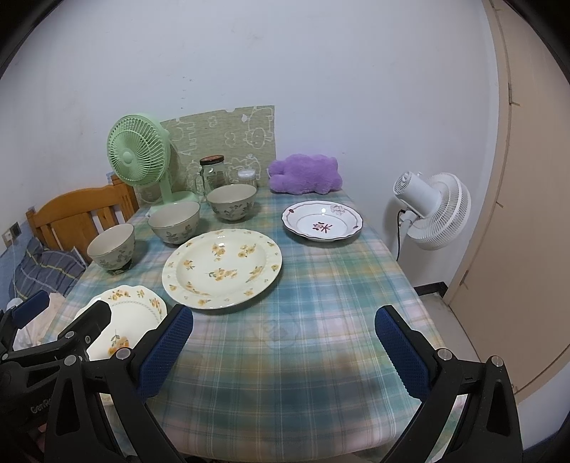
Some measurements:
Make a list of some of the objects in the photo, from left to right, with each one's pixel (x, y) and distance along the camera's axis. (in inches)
floral ceramic bowl: [113, 248]; 15.7 in
yellow floral plate: [135, 311]; 11.2 in
green electric fan: [138, 147]; 16.5 in
floral ceramic bowl: [176, 223]; 18.9 in
glass jar: [212, 175]; 22.6 in
yellow floral plate: [221, 268]; 15.0 in
floral ceramic bowl: [232, 202]; 18.4 in
glass jar: [245, 176]; 25.0 in
purple plush cushion: [298, 174]; 25.1 in
white red floral plate: [316, 220]; 20.2 in
white electric fan: [439, 206]; 22.6 in

